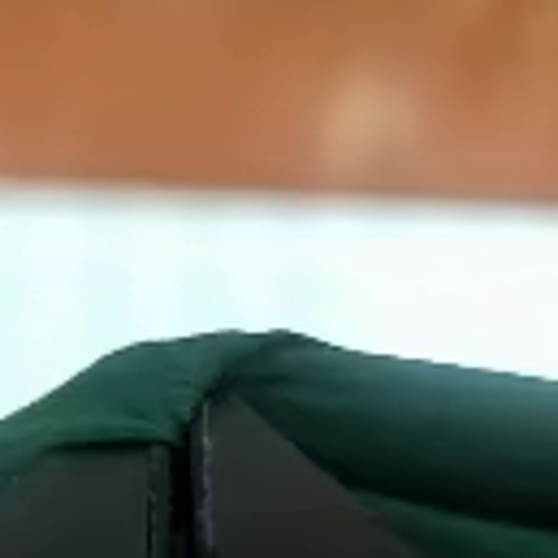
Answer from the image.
the depth at the surface at (166, 227)?
Answer: ~30.3 inches
the depth at the surface at (15, 291)?
Answer: ~28.1 inches
the depth at the surface at (222, 170)?
Answer: ~31.5 inches
the depth at the surface at (201, 75)?
Answer: ~32.1 inches
the depth at the surface at (32, 149)?
Answer: ~30.4 inches
the depth at the surface at (322, 170)?
Answer: ~32.2 inches
Report the point-to-point distance between the surface at (430, 274) and the surface at (322, 170).
Answer: ~4.6 inches
